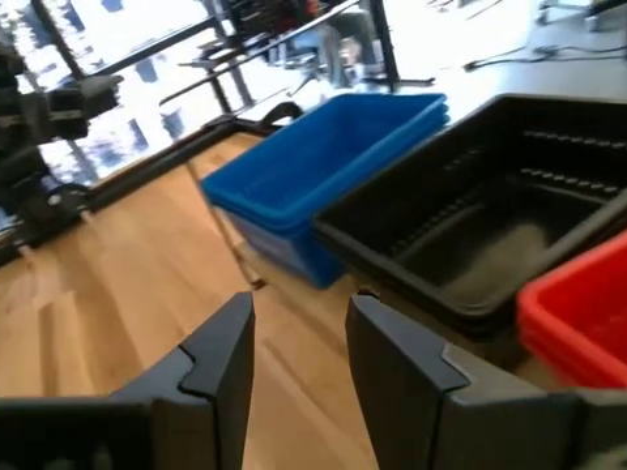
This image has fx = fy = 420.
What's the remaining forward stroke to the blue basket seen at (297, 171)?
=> Something like 10.4 in.
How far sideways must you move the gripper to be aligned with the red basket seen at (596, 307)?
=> 3.7 in right, roughly.
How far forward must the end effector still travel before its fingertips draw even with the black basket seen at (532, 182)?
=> 6.7 in more.
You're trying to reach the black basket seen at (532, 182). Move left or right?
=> Going by the photo, right.
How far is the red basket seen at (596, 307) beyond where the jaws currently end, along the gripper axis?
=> 0.7 in forward.
